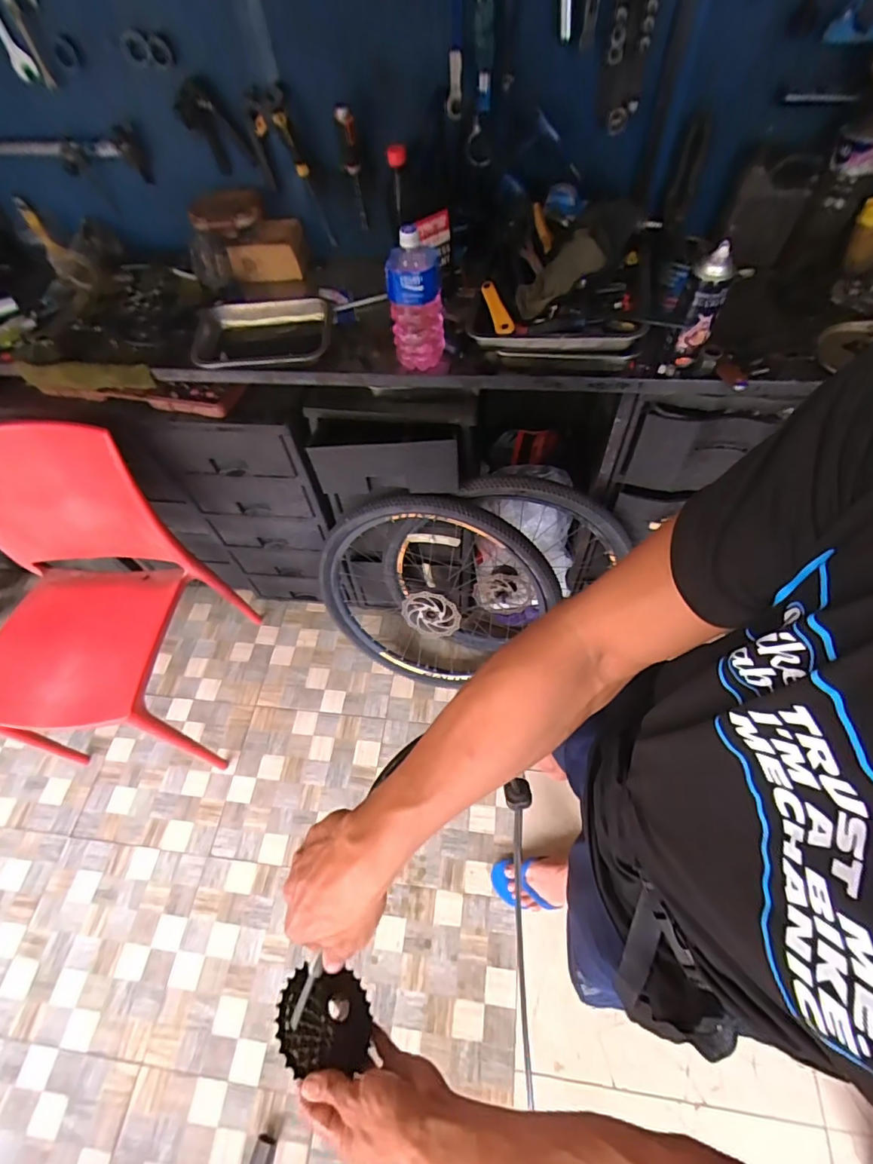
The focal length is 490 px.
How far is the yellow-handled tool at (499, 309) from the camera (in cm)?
82.5
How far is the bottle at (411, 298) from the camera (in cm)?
83.3
